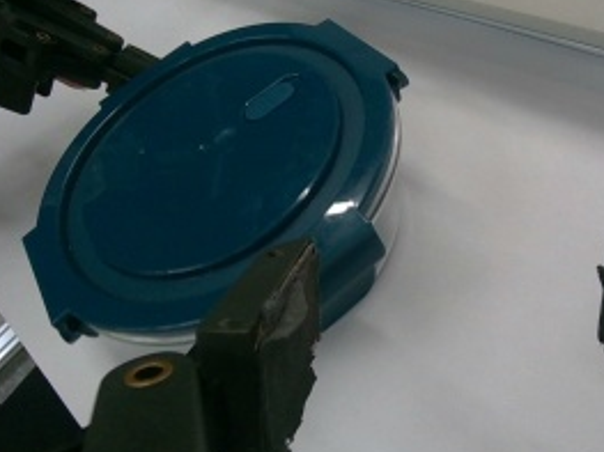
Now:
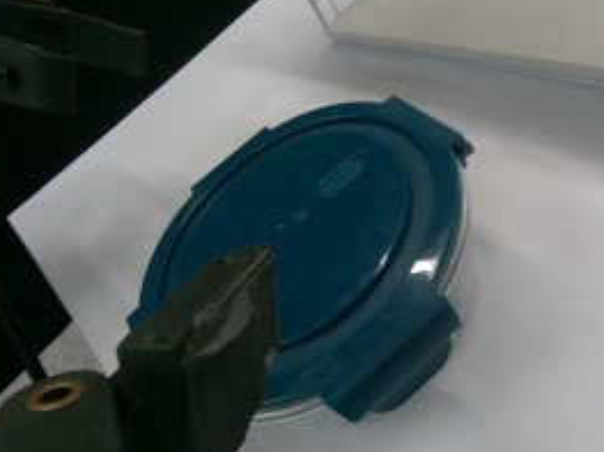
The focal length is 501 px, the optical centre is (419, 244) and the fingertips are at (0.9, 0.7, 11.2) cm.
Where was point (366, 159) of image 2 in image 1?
[296, 83]
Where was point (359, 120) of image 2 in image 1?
[290, 42]
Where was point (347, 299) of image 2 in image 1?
[269, 224]
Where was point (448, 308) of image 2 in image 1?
[374, 236]
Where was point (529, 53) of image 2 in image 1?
out of view
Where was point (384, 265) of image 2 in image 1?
[310, 191]
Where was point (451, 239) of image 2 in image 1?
[380, 169]
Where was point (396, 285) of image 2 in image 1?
[320, 212]
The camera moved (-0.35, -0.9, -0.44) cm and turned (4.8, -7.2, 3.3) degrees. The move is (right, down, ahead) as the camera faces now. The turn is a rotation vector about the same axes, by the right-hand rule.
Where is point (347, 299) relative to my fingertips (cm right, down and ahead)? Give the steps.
Same point in image 1: (269, 224)
Lens distortion: small
With the camera's turn undone = (269, 224) rotated by (-4.8, 7.2, -3.3) degrees = (336, 273)
Shift in y = 273 - 299 = -26 px
Pixels from centre = 273 - 244 = 29 px
Depth = (focal length · move down - pixels from centre · move ahead) / shift = (501 · (-0.9) - 29 · (-0.44)) / (-26) = (-450.9 - (-12.76)) / (-26) = -438.14 / (-26) = 16.9 cm
Right of the camera = (x - centre x) · depth / focal length = (347 - 419) · 16.9 / 501 = -2.4 cm
Down from the camera = (y - centre y) · depth / focal length = (299 - 244) · 16.9 / 501 = 1.9 cm
Offset = (right, down, depth) - fingertips = (-2.4, 1.9, 16.9) - (0.9, 0.7, 11.2) = (-3.3, 1.2, 5.7) cm
If I closed now, would that point be between the fingertips? no
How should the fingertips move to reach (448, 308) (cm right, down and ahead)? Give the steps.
Same point in image 1: (374, 236)
Lens distortion: small
With the camera's turn undone = (374, 236) rotated by (-4.8, 7.2, -3.3) degrees = (438, 279)
Shift in y = 279 - 308 = -29 px
Pixels from centre = 279 - 244 = 35 px
Depth = (focal length · move down - pixels from centre · move ahead) / shift = (501 · (-0.9) - 35 · (-0.44)) / (-29) = (-450.9 - (-15.4)) / (-29) = -435.5 / (-29) = 15.0 cm
Right of the camera = (x - centre x) · depth / focal length = (448 - 419) · 15.0 / 501 = 0.9 cm
Down from the camera = (y - centre y) · depth / focal length = (308 - 244) · 15.0 / 501 = 1.9 cm
Offset = (right, down, depth) - fingertips = (0.9, 1.9, 15.0) - (0.9, 0.7, 11.2) = (0.0, 1.2, 3.8) cm
If I closed now, would that point be between the fingertips? no
